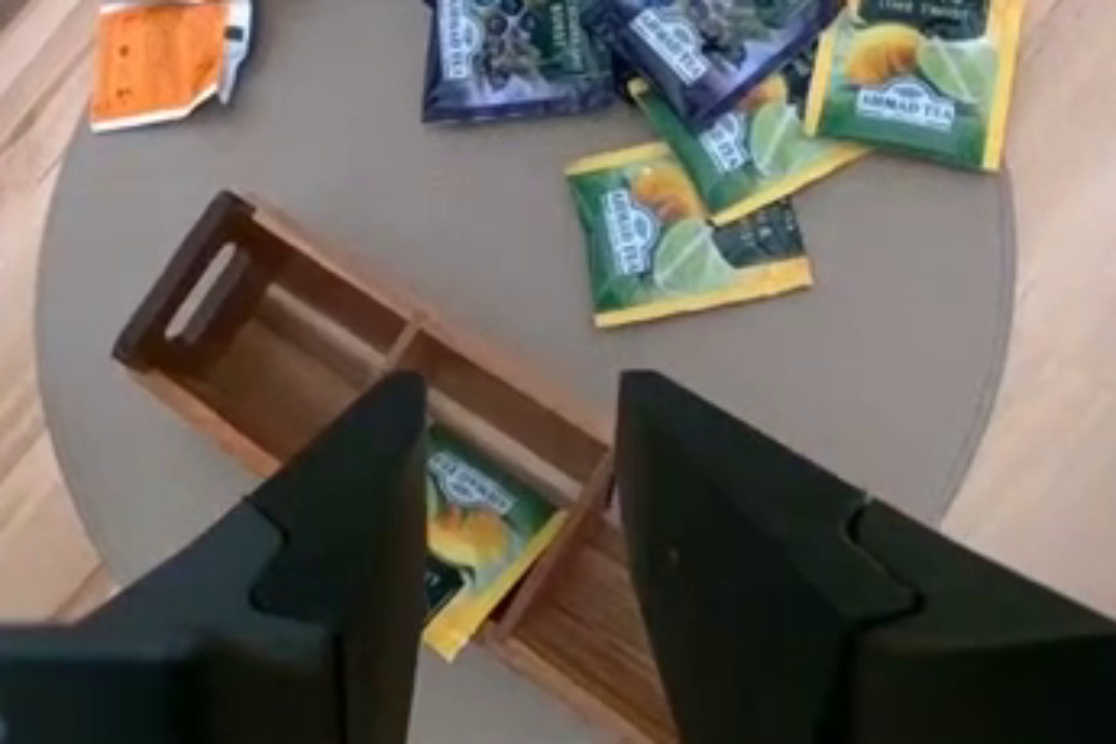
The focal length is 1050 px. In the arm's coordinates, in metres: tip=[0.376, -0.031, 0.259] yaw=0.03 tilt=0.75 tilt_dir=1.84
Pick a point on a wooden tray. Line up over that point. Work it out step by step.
Wooden tray: at (237, 312)
Where the gripper would land: (637, 583)
Error right in the picture ≈ -0.142 m
Error up in the picture ≈ 0.100 m
Picture right, in the arm's axes = (cos(yaw), sin(yaw)) = (cos(0.03), sin(0.03)) = (1.000, 0.030)
Picture up, in the arm's axes = (-sin(yaw), cos(yaw)) = (-0.030, 1.000)
Move = error right * picture right + error up * picture up = -0.142 * (1.000, 0.030) + 0.100 * (-0.030, 1.000) = (-0.145, 0.096) m
Goal = tip + move = (0.376, -0.031) + (-0.145, 0.096) = (0.231, 0.065) m
Distance to move = sqrt((-0.145)^2 + 0.096^2) = 0.174 m
Already lined up (within 0.02 m)? 0.174 >= 0.02, so no
